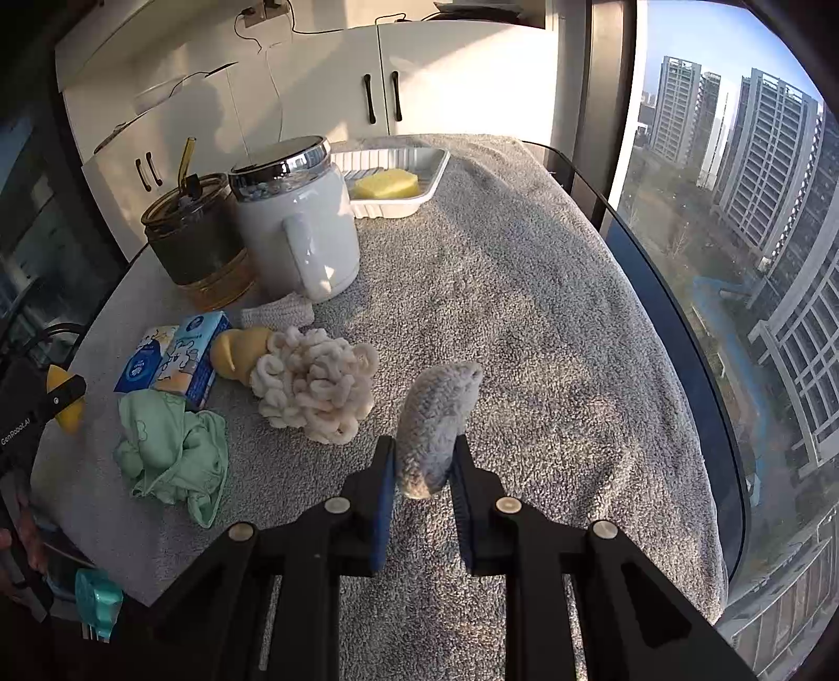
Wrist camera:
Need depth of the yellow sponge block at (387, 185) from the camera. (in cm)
The camera is separated from the yellow sponge block at (387, 185) by 31.6 centimetres.
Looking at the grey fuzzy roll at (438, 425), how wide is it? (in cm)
To fit around the grey fuzzy roll at (438, 425), the fingers should spread 2.2 centimetres.
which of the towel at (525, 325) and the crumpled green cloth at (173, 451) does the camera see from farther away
Checking the towel at (525, 325) against the crumpled green cloth at (173, 451), the farther from the camera turns out to be the towel.
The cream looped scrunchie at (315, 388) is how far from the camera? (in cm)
The cream looped scrunchie at (315, 388) has a depth from the camera of 15.5 centimetres.
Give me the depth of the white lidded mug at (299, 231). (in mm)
The camera sees the white lidded mug at (299, 231) at a depth of 171 millimetres.
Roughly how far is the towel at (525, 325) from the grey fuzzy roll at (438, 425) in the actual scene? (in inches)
The Euclidean distance from the towel at (525, 325) to the grey fuzzy roll at (438, 425) measures 5.6 inches.
